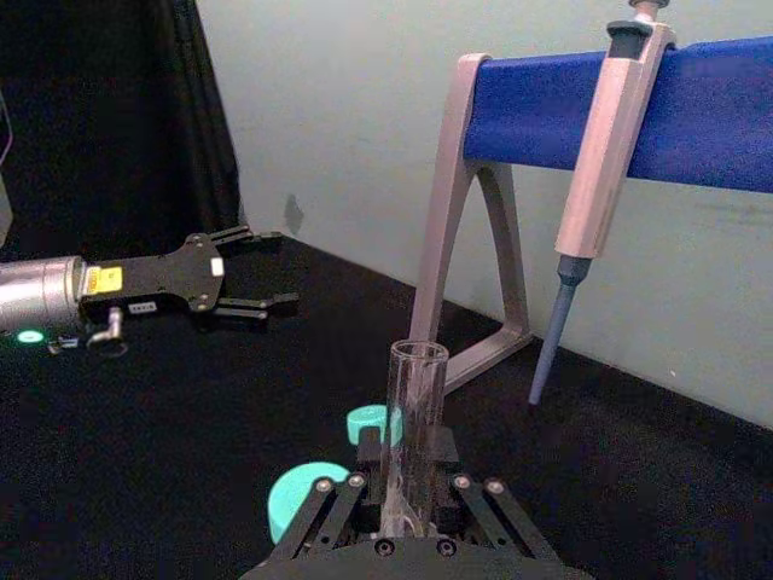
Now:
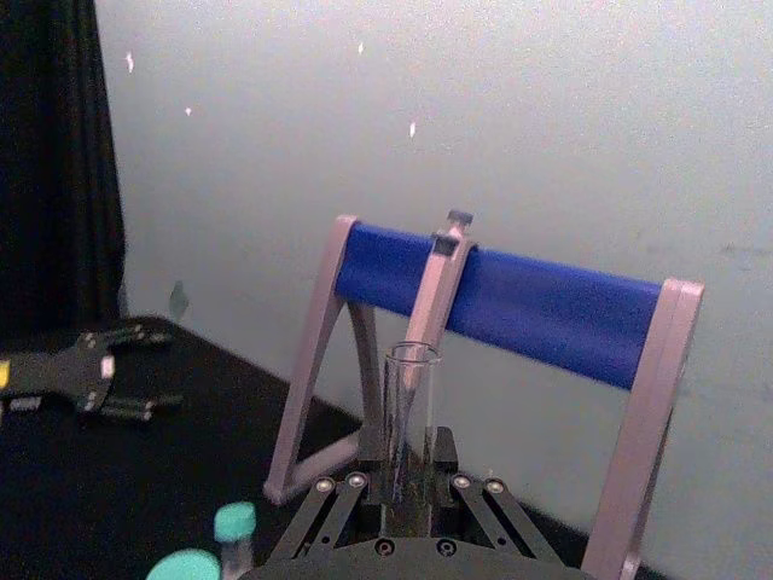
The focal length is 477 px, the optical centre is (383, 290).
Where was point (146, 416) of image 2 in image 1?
[261, 315]
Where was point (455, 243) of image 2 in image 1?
[646, 34]
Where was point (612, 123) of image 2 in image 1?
out of view
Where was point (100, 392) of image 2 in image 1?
[212, 293]
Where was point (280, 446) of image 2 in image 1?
hidden
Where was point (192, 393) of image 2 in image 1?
[313, 300]
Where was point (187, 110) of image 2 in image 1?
out of view
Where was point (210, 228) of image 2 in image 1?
[315, 127]
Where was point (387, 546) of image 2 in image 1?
on the gripper
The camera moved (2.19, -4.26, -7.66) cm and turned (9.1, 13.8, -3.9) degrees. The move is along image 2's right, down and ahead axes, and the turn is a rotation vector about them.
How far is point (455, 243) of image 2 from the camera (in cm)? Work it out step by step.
Match in image 1: (646, 34)
Lens distortion: small
Without the rotation = (646, 34) rotated by (-9.1, -13.8, 3.9) degrees = (512, 155)
Disparity in y = 155 − 243 = -88 px
Pixels from centre = 155 − 290 = -135 px
Depth = (focal length × move down − pixels from centre × move ahead) / disparity = (477 × (-4.26) − (-135) × (-7.66)) / (-88) = (-2032.02 − 1034.1) / (-88) = -3066.12 / (-88) = 34.8 cm
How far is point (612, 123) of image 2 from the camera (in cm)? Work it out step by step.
Match in image 1: out of view, so can't triangulate
Depth by eye ≈ 38.9 cm
